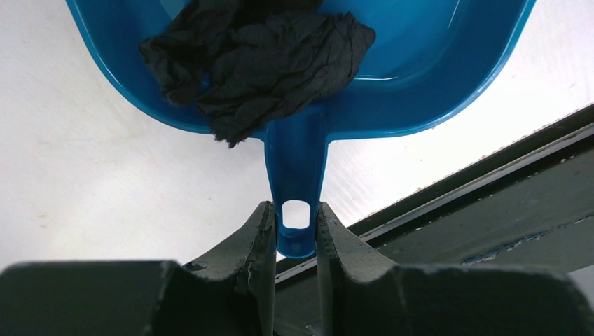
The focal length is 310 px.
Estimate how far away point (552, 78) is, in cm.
16.9
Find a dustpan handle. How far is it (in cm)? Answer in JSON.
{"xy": [295, 146], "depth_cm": 10.7}
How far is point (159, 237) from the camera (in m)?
0.239
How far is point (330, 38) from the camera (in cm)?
8.6
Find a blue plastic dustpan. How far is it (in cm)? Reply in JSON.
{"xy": [440, 52], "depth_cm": 10.0}
